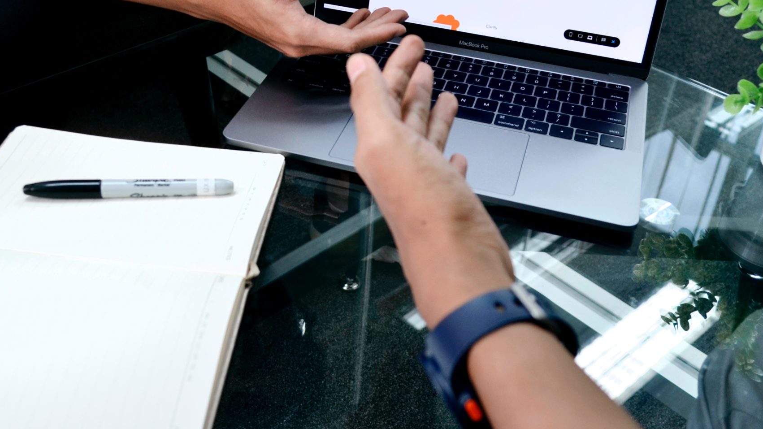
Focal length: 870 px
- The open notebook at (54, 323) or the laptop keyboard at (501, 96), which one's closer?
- the open notebook
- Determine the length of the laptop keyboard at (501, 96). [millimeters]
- 251 millimeters
